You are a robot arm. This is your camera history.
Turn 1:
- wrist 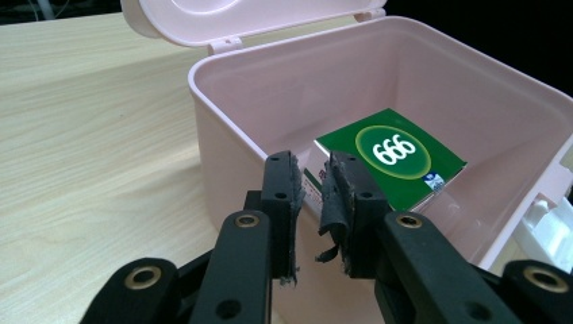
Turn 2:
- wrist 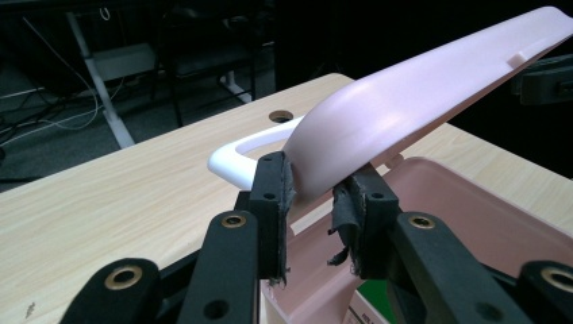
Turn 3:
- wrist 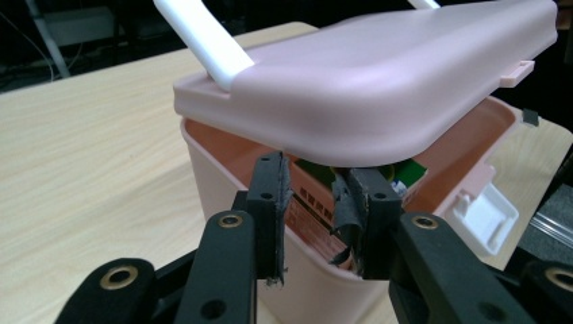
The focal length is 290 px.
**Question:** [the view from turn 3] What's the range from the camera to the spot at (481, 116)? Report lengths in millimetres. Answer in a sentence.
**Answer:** The spot at (481, 116) lies at roughly 250 mm from the camera.

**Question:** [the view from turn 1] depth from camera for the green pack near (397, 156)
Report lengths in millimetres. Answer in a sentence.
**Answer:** The depth of the green pack near (397, 156) is 201 mm.

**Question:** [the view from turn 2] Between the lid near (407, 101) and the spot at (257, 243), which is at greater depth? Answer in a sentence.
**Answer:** Comparing how far the lid near (407, 101) and the spot at (257, 243) are from the camera, the farther is the lid near (407, 101).

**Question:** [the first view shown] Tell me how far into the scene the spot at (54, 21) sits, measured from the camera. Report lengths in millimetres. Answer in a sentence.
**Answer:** Measured from the camera, the spot at (54, 21) is 408 mm away.

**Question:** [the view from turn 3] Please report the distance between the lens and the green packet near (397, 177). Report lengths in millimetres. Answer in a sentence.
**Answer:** The green packet near (397, 177) sits 230 mm from the camera.

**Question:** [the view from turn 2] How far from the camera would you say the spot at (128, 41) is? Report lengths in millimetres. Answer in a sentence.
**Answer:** The z-distance from the camera to the spot at (128, 41) is 1733 mm.

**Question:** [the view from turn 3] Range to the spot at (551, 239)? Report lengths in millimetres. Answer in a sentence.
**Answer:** The camera is separated from the spot at (551, 239) by 1059 mm.

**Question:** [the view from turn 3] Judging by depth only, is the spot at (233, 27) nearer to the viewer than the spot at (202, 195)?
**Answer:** Nope

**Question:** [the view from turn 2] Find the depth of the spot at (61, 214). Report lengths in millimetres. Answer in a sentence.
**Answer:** Relative to the camera, the spot at (61, 214) sits at a depth of 395 mm.

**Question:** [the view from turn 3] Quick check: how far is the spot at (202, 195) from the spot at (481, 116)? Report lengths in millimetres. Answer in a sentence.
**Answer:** The Euclidean distance from the spot at (202, 195) to the spot at (481, 116) measures 241 mm.

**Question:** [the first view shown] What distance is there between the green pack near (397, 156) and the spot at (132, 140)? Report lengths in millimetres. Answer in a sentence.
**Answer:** The segment joining the green pack near (397, 156) and the spot at (132, 140) has a length of 239 mm.

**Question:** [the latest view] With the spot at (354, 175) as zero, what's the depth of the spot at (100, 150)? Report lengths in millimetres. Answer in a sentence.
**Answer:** The depth offset of the spot at (100, 150) relative to the spot at (354, 175) is 261 mm.

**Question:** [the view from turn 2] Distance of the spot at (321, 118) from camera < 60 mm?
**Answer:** Nope

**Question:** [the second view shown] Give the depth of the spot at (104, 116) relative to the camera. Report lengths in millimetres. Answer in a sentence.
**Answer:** The z-distance from the camera to the spot at (104, 116) is 1663 mm.

